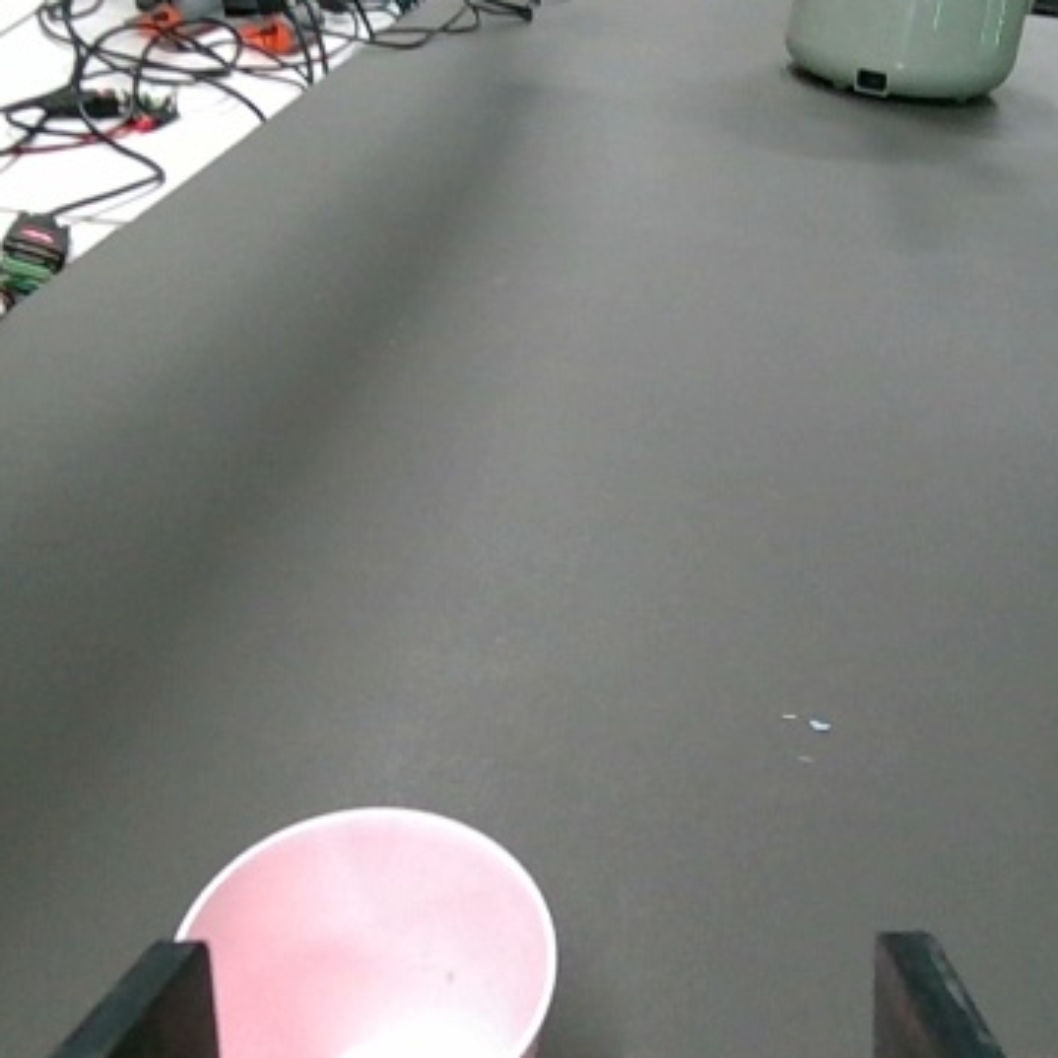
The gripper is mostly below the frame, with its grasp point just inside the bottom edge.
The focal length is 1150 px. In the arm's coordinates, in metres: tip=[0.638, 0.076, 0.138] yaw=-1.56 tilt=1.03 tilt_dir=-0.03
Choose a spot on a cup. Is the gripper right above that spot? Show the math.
Cup: pixel (376, 1032)
Where the gripper would land: below the image
Error right in the image ≈ -0.045 m
Error up in the image ≈ 0.072 m
Image right, in the arm's axes = (cos(yaw), sin(yaw)) = (cos(-1.56), sin(-1.56)) = (0.011, -1.000)
Image up, in the arm's axes = (-sin(yaw), cos(yaw)) = (1.000, 0.011)
Move = error right * image right + error up * image up = -0.045 * (0.011, -1.000) + 0.072 * (1.000, 0.011) = (0.072, 0.046) m
Target = tip + move = (0.638, 0.076) + (0.072, 0.046) = (0.710, 0.122) m
Distance to move = sqrt(0.072^2 + 0.046^2) = 0.085 m
Lined up (within 0.02 m)? 0.085 >= 0.02, so no
